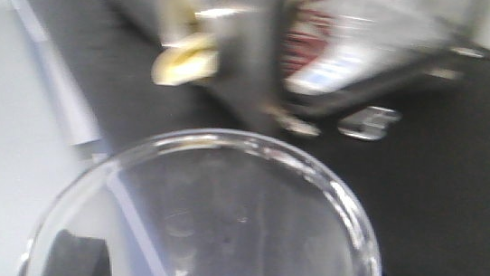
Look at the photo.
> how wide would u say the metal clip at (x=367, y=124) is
3.2 in
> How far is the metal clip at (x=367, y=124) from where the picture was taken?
25.9 in
